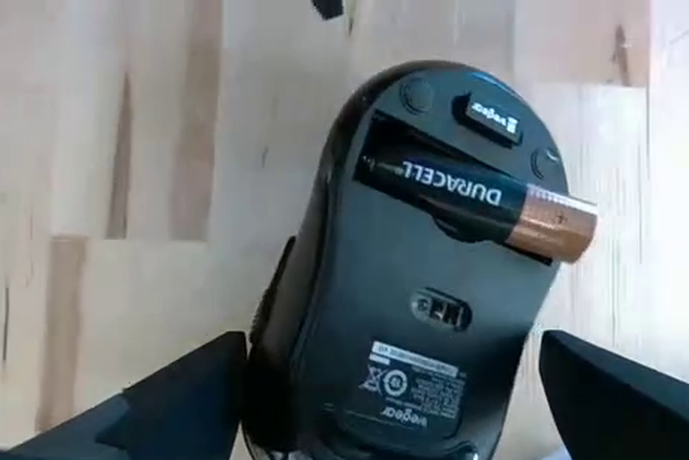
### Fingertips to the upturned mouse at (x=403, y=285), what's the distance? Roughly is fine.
About 2 centimetres.

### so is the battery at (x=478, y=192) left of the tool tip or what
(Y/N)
N

